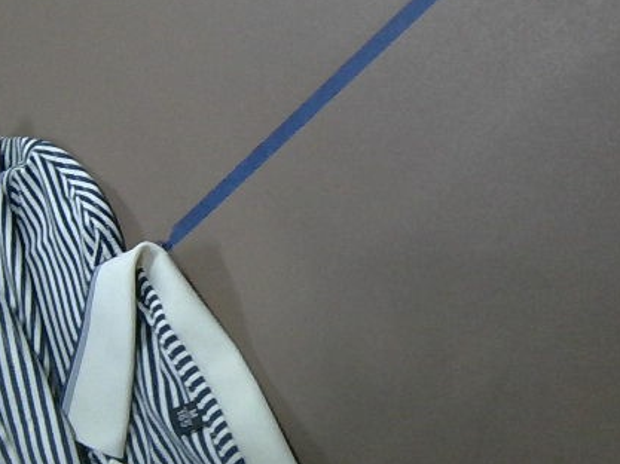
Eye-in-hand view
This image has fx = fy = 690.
whats closer to the camera the point at (547, 286) or the point at (312, 335)
point at (547, 286)
Let me check the distance from the point at (547, 286) to the point at (312, 335). Give it in centimeters. Leave out the unit.
11.1
Is the point at (574, 363) further away from the camera than the point at (61, 454)?
no
What's the depth of the point at (298, 143) in this frame? Give it in centimeters. Leave out the unit.
34.8
What is the depth value of the point at (70, 100)? Give it in centimeters. Leave out the unit.
44.4
Range to the point at (89, 274)? Give it in centimeters. Leave out the unit.
39.7
what's the real distance the point at (61, 454) to the point at (574, 363)
Give it in centimeters. Leave out the unit.
27.6
